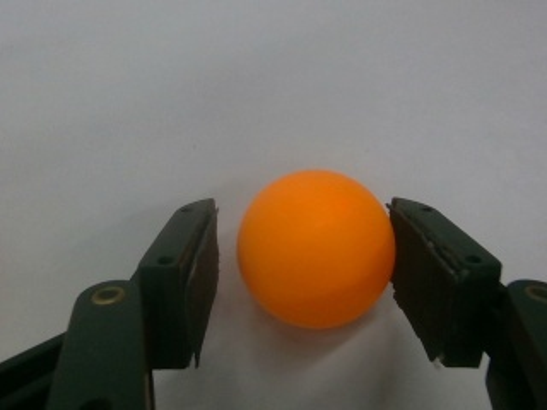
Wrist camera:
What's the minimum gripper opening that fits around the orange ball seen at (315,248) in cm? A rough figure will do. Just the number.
3
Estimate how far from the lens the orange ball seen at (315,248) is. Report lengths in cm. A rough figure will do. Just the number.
7
